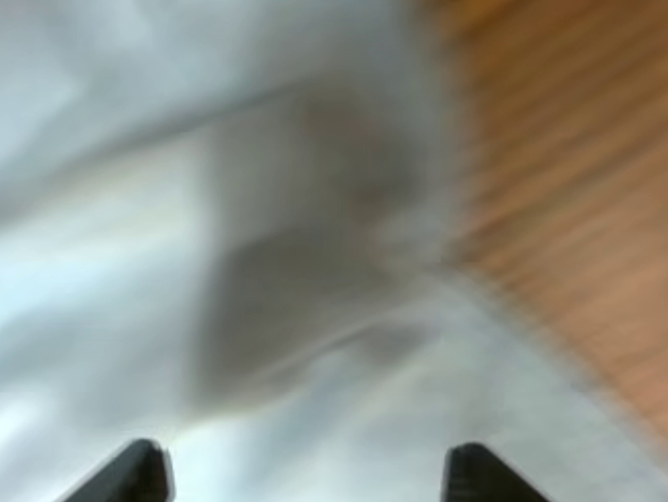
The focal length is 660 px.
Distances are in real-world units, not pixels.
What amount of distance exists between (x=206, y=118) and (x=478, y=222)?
0.07 m

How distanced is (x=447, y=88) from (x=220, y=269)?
0.07 m

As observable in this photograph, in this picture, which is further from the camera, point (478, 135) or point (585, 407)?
point (585, 407)

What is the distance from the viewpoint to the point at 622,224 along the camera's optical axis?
149 mm

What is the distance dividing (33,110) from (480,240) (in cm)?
10.7

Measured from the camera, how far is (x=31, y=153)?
15.2 cm

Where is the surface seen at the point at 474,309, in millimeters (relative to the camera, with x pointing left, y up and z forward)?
(-34, -14, 162)

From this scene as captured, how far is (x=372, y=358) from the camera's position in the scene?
172 millimetres

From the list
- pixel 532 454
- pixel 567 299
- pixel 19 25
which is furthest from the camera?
pixel 532 454

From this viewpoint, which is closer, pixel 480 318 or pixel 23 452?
pixel 480 318

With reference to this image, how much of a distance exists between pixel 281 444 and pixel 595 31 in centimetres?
13.2

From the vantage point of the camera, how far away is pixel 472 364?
17.0 cm

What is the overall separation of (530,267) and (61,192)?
4.45 inches

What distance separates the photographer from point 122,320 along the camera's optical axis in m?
0.17

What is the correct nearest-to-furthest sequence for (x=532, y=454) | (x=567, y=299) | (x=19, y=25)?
1. (x=19, y=25)
2. (x=567, y=299)
3. (x=532, y=454)

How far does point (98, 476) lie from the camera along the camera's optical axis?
0.08m

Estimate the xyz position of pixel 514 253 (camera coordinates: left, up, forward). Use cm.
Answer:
(-4.2, 0.0, 15.4)

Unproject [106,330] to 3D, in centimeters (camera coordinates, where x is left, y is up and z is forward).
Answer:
(6.1, -2.1, 17.5)

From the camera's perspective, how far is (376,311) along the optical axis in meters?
0.17

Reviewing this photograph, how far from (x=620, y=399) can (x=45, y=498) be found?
0.574ft

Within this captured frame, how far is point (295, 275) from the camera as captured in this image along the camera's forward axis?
16.2 centimetres

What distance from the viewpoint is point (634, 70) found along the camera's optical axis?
133 millimetres

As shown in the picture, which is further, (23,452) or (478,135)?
(23,452)
